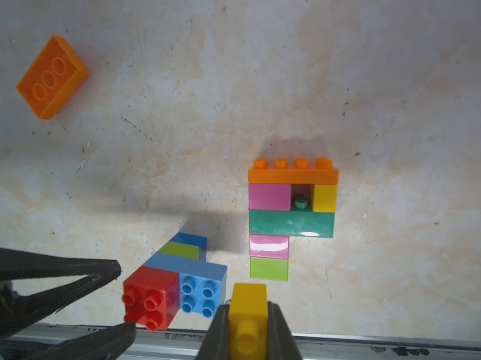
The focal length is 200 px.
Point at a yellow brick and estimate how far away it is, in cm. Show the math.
Position in the image: (248, 306)
Endpoints: (229, 323), (267, 323)
Size in pixels = 267 − 229 = 38 px
True size ≈ 1.4 cm
Distance = focal length × true size ÷ size in pixels = 200 × 1.4 ÷ 38 = 7.4 cm
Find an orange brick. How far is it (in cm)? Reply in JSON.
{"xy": [57, 73], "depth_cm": 17.3}
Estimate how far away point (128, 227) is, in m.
0.215
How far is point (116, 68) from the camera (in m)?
0.176
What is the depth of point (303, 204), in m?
0.150
